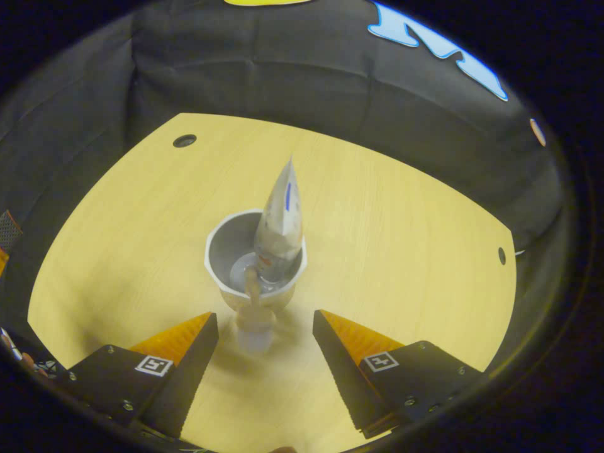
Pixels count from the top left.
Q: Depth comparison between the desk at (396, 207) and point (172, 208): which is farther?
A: the desk at (396, 207)
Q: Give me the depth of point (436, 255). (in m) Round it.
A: 0.28 m
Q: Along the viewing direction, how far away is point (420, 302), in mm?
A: 235 mm
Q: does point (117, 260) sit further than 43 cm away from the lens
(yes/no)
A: no
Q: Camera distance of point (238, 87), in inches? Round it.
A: 17 in
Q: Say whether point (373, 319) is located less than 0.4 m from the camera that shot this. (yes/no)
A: yes
